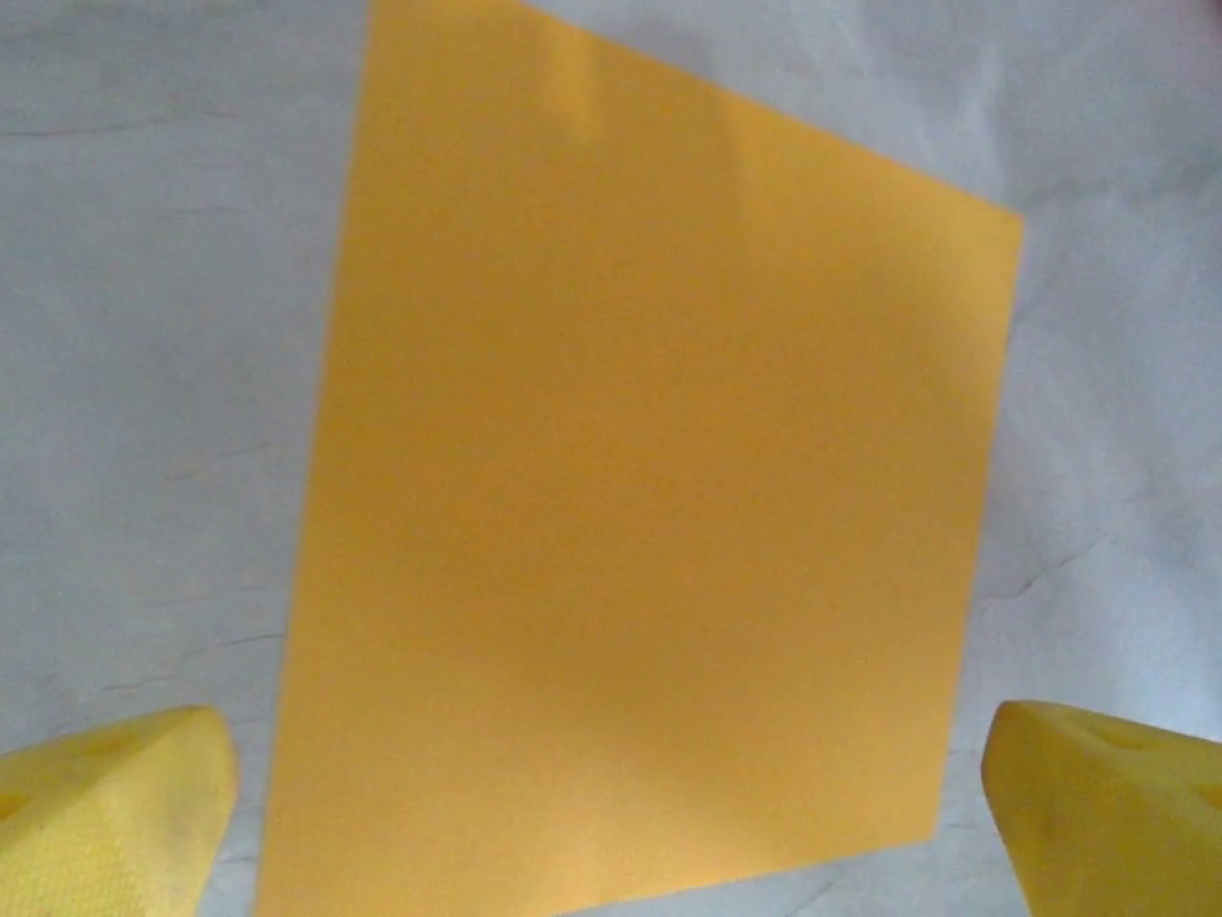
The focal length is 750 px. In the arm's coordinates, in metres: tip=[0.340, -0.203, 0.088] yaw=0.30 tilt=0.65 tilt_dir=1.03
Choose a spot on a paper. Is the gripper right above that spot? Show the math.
Paper: pixel (663, 358)
Spot straight below the gripper: (435, 622)
Error right in the image: about 0.053 m
Error up in the image: about 0.056 m
Image right, in the arm's axes = (cos(yaw), sin(yaw)) = (cos(0.30), sin(0.30)) = (0.955, 0.296)
Image up, in the arm's axes = (-sin(yaw), cos(yaw)) = (-0.296, 0.955)
Move = error right * image right + error up * image up = 0.053 * (0.955, 0.296) + 0.056 * (-0.296, 0.955) = (0.034, 0.069) m
Goal = tip + move = (0.340, -0.203) + (0.034, 0.069) = (0.374, -0.134) m
Distance to move = sqrt(0.034^2 + 0.069^2) = 0.077 m
Lined up (within 0.02 m)? 0.077 >= 0.02, so no
